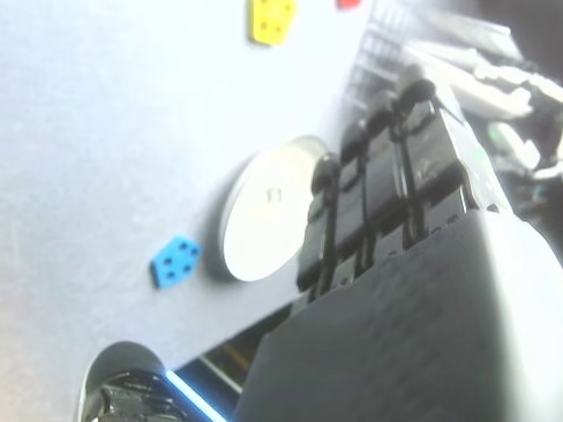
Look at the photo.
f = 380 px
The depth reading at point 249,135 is 0.369 metres.
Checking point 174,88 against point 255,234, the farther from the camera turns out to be point 255,234.
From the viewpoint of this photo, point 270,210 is 0.435 metres away.
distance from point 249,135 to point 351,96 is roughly 0.178 metres
